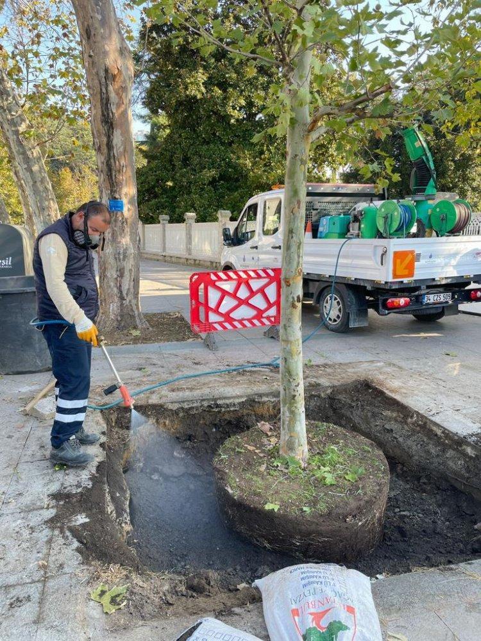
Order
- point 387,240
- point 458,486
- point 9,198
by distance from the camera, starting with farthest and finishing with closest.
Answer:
1. point 9,198
2. point 387,240
3. point 458,486

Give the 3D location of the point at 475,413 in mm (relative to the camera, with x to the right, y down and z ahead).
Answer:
(2206, 870, 4504)

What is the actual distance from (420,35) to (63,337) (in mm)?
3084

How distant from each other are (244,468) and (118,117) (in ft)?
18.9

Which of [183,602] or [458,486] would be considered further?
[458,486]

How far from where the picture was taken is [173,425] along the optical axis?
15.8 feet

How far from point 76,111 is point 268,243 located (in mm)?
6816

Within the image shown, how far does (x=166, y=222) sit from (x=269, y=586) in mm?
23451

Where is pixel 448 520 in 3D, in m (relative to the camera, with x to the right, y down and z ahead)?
(1.58, 1.52, 3.64)

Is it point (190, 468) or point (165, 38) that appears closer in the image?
point (190, 468)

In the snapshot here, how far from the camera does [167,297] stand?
1202 centimetres

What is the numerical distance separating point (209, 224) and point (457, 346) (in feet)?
44.8

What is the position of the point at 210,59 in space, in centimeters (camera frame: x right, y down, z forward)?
(-131, -1125, 2066)

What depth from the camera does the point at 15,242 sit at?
5723mm

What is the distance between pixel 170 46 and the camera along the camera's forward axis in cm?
2044

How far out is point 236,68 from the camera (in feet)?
68.8

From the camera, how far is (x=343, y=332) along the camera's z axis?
7852 millimetres

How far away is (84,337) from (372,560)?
254 cm

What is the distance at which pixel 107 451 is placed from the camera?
162 inches

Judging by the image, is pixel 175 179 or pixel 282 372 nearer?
pixel 282 372

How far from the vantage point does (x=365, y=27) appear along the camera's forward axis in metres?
2.27

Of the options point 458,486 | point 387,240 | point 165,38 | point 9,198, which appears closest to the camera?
point 458,486

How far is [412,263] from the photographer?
6.75 metres
